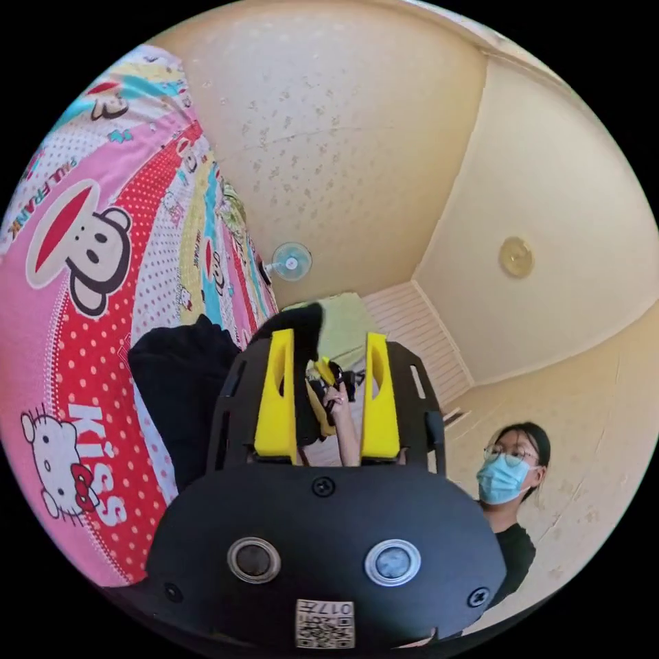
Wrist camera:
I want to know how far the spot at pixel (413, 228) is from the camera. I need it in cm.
227.5

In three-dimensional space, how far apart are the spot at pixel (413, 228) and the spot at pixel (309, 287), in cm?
165.8

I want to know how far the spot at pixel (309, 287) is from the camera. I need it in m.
2.603

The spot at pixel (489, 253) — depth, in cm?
178.0

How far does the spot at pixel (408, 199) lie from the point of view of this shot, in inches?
70.5

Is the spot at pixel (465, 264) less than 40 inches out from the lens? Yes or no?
No

